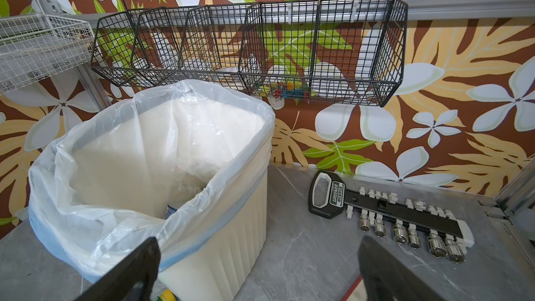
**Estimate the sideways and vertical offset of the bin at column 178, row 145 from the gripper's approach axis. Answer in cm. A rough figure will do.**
15 centimeters to the left, then 11 centimeters down.

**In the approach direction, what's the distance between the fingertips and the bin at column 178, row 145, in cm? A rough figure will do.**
29 centimeters.

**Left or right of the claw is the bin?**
Left.

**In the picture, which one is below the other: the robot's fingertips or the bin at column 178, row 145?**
The robot's fingertips.

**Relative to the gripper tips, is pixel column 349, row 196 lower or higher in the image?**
Higher.

